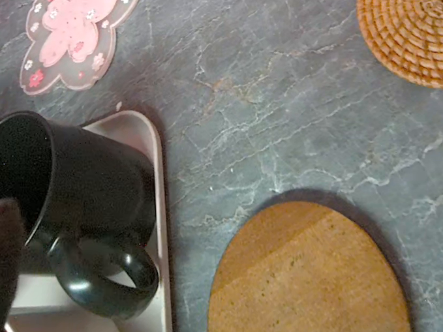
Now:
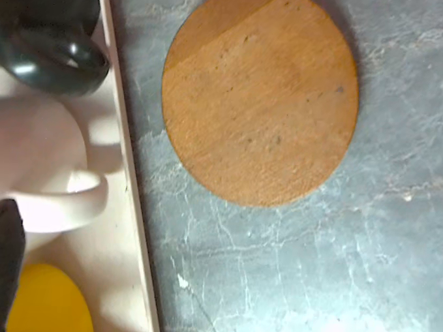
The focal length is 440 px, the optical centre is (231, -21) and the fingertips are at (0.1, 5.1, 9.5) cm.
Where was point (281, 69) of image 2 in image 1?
[328, 304]
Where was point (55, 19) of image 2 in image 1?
[114, 227]
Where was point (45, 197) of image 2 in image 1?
out of view
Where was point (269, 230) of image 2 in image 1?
out of view
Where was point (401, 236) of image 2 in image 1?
out of view
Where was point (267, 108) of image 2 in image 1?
out of view
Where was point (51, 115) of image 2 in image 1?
out of view
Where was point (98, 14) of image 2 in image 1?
[153, 222]
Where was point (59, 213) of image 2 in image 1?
out of view
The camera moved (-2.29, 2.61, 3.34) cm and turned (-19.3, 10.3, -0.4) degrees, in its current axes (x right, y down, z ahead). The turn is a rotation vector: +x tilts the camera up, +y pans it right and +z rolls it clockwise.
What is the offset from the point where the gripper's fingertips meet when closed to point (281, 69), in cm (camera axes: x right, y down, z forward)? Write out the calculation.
Match in image 1: (328, 304)
Lens distortion: small
Corrected for the turn = (328, 304) rotated by (19.3, -10.3, 0.4) degrees = (237, 111)
Parallax in x = 237 - 281 = -44 px
Pixels from centre = 237 - 231 = 6 px
Depth = (focal length * move right - pixels from centre * move ahead) / parallax = (440 * (-2.29) - 6 * 3.34) / (-44) = (-1007.6 - 20.04) / (-44) = -1027.64 / (-44) = 23.4 cm
Right of the camera: about 2.7 cm
Down from the camera: about 4.4 cm
From the fingertips = (right, down, depth) - fingertips = (2.7, 4.4, 23.4) - (0.1, 5.1, 9.5) = (2.6, -0.7, 13.9) cm
If I closed now, would that point be between the fingertips? no
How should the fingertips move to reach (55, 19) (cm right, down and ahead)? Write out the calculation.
Match in image 1: (114, 227)
Lens distortion: small, but non-square pixels can throw off triangulation
Estimated depth: about 24.8 cm
Right of the camera: about -9.9 cm
Down from the camera: about 2.1 cm
From the fingertips = (right, down, depth) - fingertips = (-9.9, 2.1, 24.8) - (0.1, 5.1, 9.5) = (-10.0, -3.0, 15.3) cm
If I closed now, would that point be between the fingertips? no
